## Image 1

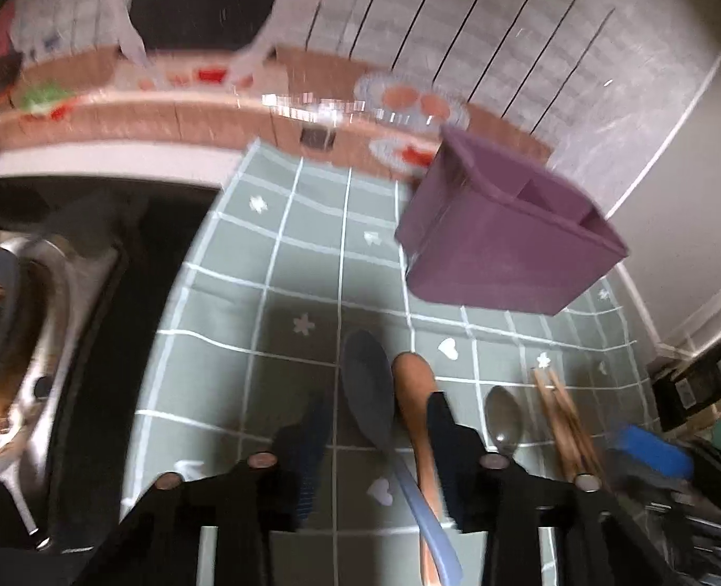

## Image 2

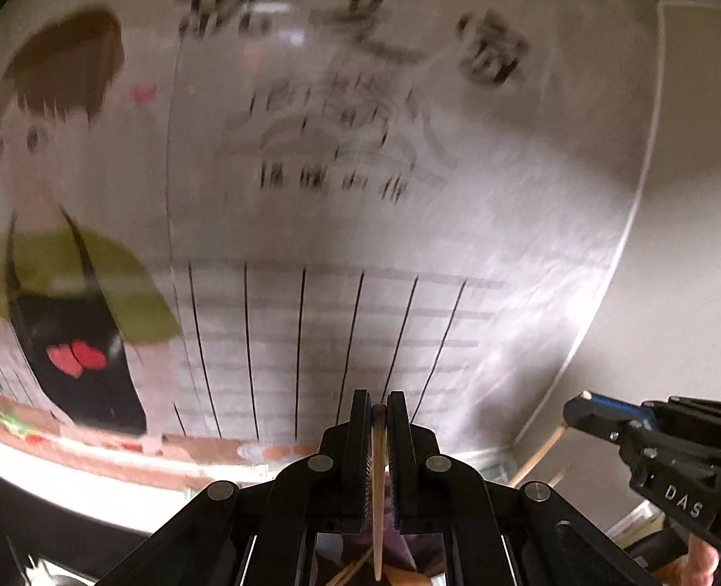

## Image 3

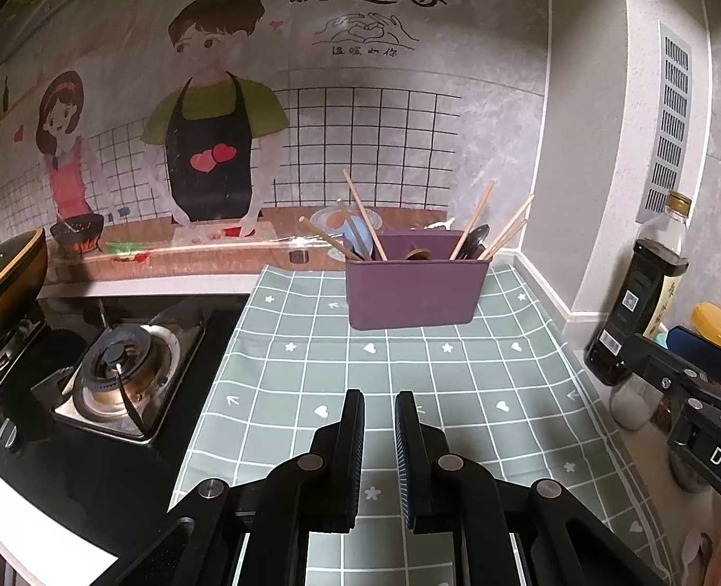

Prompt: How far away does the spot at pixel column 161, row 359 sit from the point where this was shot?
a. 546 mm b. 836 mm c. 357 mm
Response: c.

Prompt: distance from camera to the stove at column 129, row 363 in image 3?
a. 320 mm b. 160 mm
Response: a.

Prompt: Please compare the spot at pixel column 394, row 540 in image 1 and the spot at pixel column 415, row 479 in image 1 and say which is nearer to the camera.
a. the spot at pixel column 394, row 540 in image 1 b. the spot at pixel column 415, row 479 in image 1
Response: a.

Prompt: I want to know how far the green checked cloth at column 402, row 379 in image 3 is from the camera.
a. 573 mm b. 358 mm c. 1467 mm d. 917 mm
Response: b.

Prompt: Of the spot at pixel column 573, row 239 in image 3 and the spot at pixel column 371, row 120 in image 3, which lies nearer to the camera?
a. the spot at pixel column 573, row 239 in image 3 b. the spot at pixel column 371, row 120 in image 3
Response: a.

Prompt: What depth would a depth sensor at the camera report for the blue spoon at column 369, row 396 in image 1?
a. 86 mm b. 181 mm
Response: b.

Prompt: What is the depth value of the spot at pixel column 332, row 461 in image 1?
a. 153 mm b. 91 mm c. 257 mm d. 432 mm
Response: a.

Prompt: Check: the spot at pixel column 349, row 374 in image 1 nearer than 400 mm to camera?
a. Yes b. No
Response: a.

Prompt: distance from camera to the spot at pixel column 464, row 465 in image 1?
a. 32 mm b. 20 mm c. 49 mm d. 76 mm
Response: d.

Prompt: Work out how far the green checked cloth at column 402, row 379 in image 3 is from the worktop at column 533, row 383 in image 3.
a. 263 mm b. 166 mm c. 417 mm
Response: b.

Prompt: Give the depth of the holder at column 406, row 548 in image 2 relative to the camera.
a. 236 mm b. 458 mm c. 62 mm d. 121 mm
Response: a.

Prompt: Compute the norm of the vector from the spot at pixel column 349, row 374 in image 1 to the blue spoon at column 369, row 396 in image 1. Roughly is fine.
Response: 17 mm

